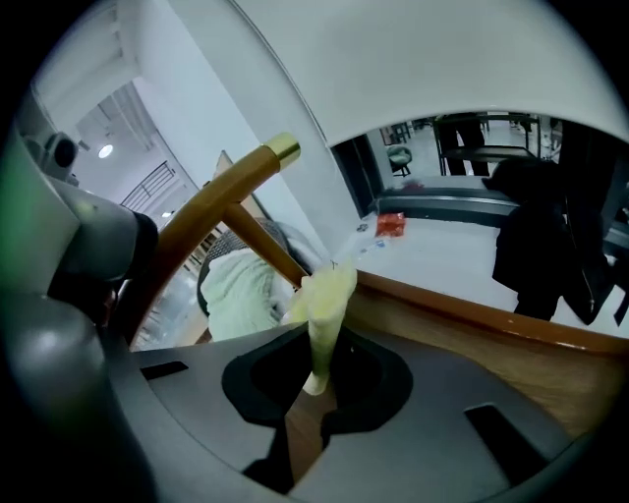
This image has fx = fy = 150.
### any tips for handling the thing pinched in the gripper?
grip it gently so it doesn't tear

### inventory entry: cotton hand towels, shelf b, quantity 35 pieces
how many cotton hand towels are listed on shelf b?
there are 35 pieces of cotton hand towels listed on shelf b.

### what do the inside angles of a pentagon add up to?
the inside angles of a pentagon add up to 540 degrees.

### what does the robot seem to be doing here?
picking up or moving a soft, cloth-like item

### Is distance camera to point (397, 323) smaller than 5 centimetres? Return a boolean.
false

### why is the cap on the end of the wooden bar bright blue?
it isn't blue, it's gold

